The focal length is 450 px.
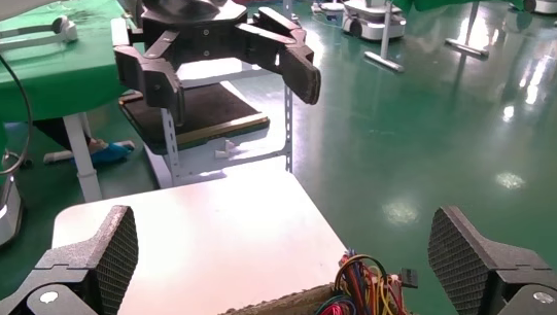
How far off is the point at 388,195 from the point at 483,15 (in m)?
4.466

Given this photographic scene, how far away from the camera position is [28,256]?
1747mm

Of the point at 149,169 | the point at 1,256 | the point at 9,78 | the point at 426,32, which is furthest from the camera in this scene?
the point at 426,32

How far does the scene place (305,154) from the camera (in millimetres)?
2756

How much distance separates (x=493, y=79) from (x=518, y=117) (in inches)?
30.07

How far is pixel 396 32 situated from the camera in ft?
16.710

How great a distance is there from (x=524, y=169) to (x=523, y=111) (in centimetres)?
85.3

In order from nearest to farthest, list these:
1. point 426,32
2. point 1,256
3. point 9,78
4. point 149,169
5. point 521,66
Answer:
point 9,78, point 1,256, point 149,169, point 521,66, point 426,32

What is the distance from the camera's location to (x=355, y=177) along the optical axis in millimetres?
2518

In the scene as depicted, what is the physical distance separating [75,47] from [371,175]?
167.3 cm

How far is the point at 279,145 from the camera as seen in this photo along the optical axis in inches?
80.26

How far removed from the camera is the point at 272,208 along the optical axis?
1.051 m

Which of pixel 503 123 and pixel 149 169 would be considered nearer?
pixel 149 169

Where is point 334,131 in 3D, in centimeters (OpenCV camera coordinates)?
(36.5, -17.0, 303.9)

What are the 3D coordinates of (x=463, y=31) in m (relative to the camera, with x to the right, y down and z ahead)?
(2.058, -1.397, 5.232)

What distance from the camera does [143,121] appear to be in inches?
78.73

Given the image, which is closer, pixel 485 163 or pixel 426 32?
pixel 485 163

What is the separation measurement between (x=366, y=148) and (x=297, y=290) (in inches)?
81.91

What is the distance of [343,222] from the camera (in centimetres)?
215.8

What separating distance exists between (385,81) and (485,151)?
126.4 cm

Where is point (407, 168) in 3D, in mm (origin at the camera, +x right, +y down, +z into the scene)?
(731, 65, 2610)

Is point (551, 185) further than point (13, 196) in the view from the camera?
Yes

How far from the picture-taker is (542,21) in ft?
18.225
